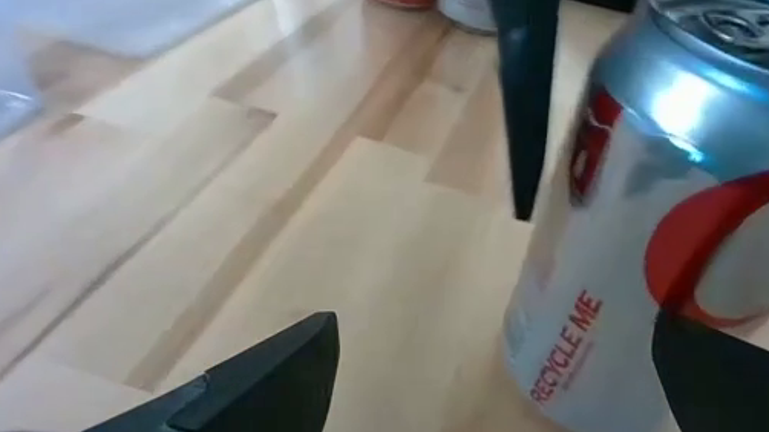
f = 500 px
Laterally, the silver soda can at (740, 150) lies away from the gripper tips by 4 cm right.
